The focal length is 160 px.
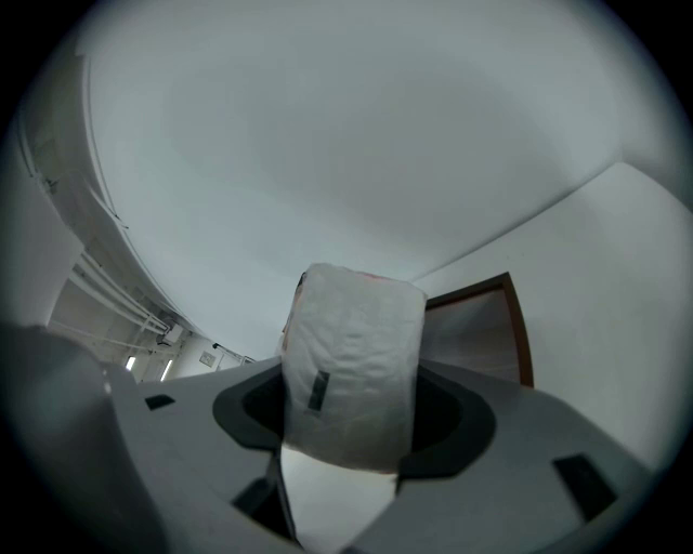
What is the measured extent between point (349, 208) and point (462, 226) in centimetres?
19.2

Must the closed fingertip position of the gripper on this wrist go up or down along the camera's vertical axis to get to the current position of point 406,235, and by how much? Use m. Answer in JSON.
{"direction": "up", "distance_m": 0.127}

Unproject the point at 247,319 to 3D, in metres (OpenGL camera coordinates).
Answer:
(-0.665, -0.281, -0.966)

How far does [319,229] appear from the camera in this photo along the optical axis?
309 mm

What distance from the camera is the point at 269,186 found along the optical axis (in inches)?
9.96

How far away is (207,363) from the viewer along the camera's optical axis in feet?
16.062

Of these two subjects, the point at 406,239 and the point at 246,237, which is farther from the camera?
the point at 246,237

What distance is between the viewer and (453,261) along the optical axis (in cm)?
29.3

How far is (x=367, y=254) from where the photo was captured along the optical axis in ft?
1.090

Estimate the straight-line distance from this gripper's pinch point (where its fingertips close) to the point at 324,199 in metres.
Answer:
0.238

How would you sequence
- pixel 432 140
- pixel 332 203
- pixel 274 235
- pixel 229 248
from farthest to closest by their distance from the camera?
pixel 229 248 → pixel 274 235 → pixel 332 203 → pixel 432 140

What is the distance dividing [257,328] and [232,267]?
0.749 metres

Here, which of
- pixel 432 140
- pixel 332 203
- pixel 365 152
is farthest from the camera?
pixel 332 203

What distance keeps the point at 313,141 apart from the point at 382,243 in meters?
0.206

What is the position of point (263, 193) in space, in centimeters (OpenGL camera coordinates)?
(-15.6, 15.6, -26.5)

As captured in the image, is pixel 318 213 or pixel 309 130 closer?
pixel 309 130

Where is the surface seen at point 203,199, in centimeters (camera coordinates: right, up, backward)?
(-34.7, 18.6, -29.4)

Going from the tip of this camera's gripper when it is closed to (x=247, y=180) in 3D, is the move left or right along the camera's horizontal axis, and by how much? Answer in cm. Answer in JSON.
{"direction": "left", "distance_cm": 17.8}

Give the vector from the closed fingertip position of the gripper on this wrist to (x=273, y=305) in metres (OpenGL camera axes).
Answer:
(-0.306, -0.066, -0.540)

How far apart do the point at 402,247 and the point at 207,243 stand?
0.570m

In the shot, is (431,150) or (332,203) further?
(332,203)

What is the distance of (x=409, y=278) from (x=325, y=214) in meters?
0.228

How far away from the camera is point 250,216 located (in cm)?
31.4

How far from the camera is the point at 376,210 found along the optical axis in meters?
0.253

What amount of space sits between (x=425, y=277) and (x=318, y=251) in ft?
0.787

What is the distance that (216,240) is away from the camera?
0.402 m

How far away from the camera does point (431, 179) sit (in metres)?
0.193
